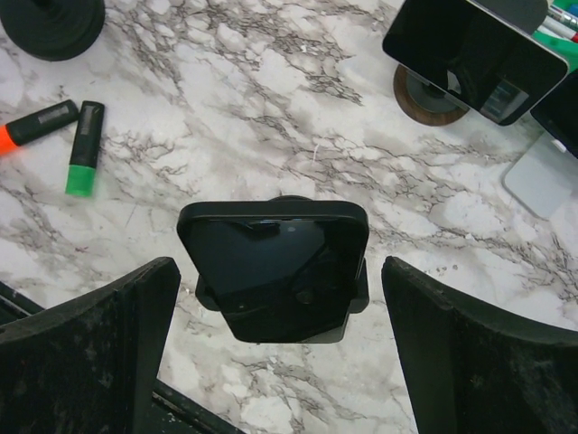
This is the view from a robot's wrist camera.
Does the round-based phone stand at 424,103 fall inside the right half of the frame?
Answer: yes
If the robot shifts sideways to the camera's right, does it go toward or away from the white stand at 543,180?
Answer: toward
